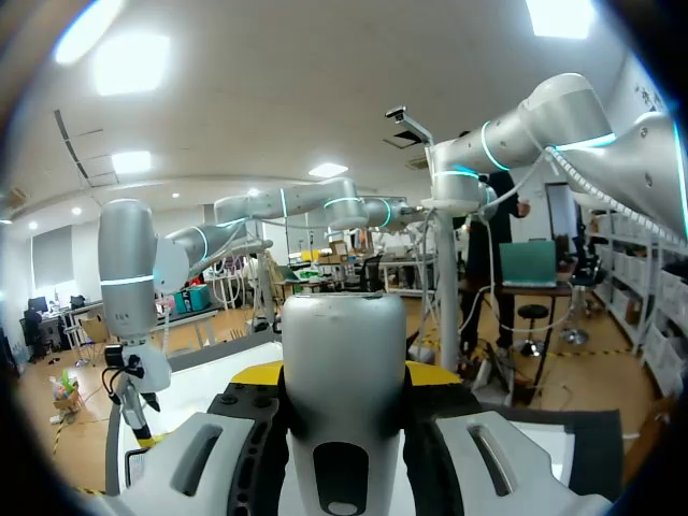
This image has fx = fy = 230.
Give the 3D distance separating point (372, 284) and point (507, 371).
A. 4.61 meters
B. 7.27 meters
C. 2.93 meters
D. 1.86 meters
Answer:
D
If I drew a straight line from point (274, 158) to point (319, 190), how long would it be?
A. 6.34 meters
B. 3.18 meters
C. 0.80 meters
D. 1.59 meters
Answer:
B
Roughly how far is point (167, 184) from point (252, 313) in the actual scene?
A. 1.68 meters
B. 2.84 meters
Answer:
B
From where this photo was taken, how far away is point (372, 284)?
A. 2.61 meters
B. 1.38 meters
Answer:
A
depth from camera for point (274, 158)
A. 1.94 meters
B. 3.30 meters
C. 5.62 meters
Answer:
B
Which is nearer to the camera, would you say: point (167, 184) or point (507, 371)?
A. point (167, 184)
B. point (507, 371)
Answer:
B
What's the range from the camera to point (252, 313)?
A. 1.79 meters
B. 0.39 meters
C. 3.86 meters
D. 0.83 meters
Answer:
C
